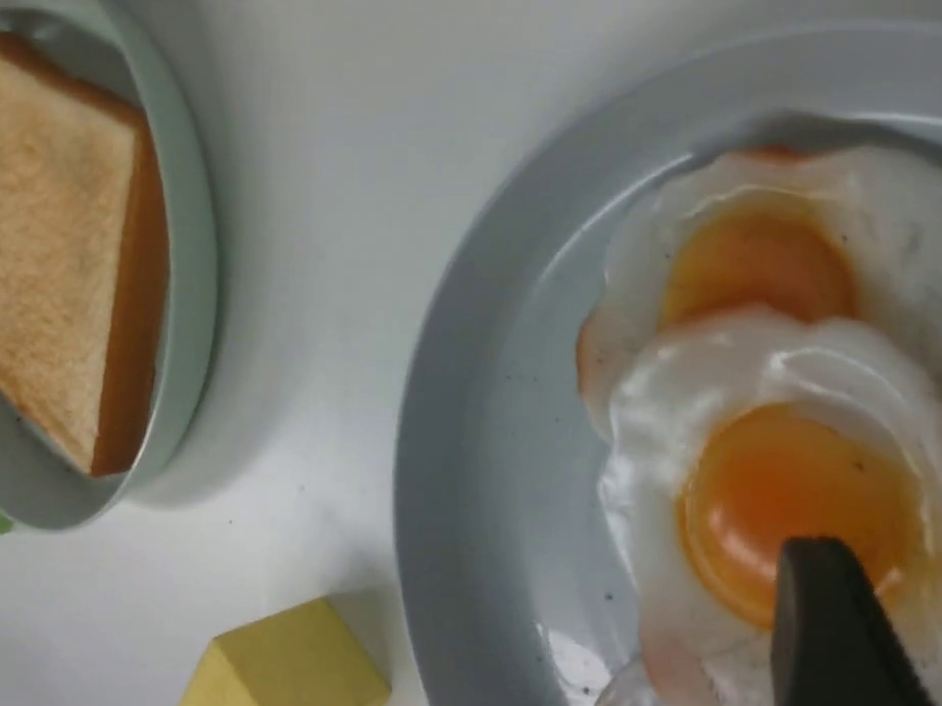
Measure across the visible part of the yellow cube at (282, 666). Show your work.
True size ~ 4.4 cm
Edges: (197, 666), (374, 666)
Size in pixels = 374 - 197 = 177 px
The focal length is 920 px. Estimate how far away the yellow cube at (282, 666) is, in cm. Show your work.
Depth = focal length * true size / size in pixels = 920 * 4.4 / 177 = 22.9 cm
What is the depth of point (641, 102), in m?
0.172
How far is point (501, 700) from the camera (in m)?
0.216
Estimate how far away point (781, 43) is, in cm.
15.3
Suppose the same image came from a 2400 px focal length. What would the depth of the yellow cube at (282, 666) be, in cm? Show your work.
Depth = focal length * true size / size in pixels = 2400 * 4.4 / 177 = 59.7 cm
